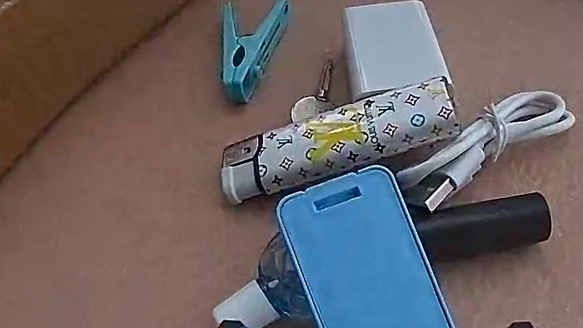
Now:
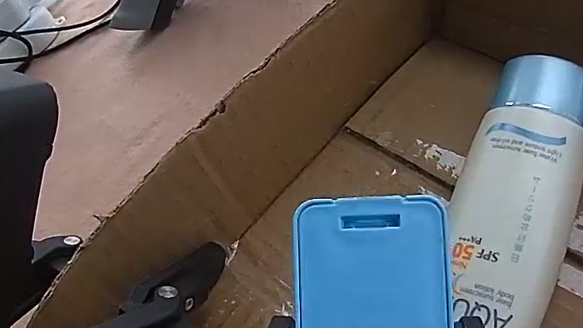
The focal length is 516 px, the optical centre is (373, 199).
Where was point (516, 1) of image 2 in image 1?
out of view
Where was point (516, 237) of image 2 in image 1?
out of view
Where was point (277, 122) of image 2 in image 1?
out of view
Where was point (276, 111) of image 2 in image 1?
out of view
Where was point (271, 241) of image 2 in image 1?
out of view
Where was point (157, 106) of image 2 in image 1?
out of view
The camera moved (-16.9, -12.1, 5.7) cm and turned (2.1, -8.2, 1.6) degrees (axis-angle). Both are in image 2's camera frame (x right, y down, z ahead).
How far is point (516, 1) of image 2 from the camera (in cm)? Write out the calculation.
In image 1: out of view, so can't triangulate
Depth ≈ 22.5 cm
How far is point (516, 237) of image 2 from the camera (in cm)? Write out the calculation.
In image 1: out of view, so can't triangulate
Depth ≈ 17.3 cm
